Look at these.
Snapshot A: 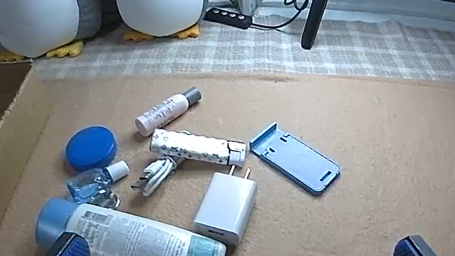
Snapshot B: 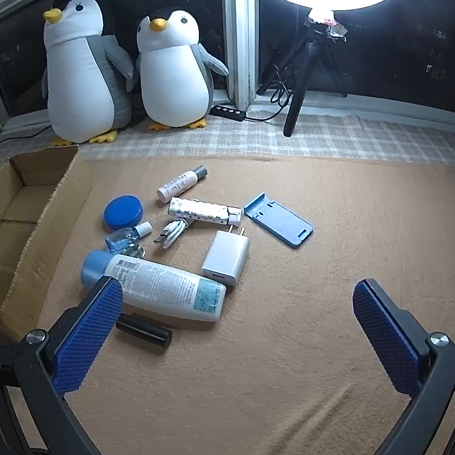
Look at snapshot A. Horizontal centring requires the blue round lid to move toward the right.
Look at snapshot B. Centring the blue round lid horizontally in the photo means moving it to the right.
